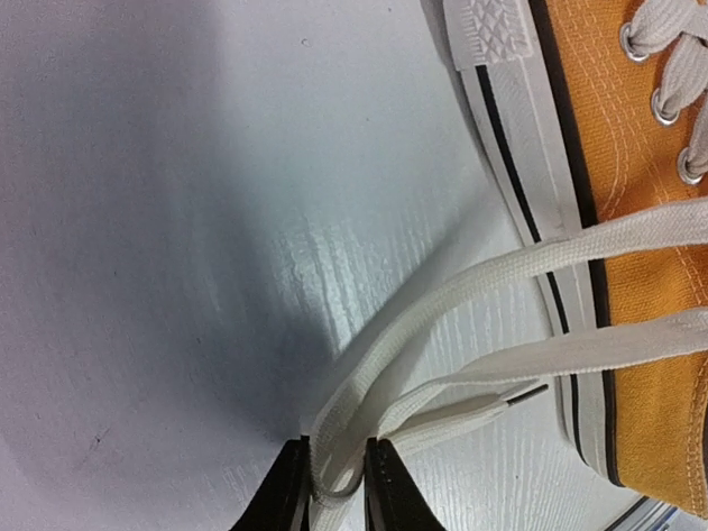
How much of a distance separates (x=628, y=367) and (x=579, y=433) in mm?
49

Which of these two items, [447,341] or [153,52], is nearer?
[153,52]

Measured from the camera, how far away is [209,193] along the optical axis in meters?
0.080

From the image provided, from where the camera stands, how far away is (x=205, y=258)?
8.2 centimetres

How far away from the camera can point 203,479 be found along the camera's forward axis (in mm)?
93

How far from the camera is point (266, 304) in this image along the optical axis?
8.9 centimetres

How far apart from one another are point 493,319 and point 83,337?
0.113 m

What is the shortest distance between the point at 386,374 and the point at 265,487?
4.6 centimetres

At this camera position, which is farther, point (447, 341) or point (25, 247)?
point (447, 341)

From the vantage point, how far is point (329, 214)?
0.089 meters

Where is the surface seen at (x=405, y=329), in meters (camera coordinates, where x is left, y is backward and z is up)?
(-0.014, -0.099, -0.017)

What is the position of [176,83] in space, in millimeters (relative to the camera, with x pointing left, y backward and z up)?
(39, -72, 41)

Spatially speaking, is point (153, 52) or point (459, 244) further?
point (459, 244)

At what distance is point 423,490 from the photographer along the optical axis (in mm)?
117

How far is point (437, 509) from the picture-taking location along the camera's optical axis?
0.402 feet

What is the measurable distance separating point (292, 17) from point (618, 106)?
7.9 centimetres

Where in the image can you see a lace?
[465, 283]

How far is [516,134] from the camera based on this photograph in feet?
0.267
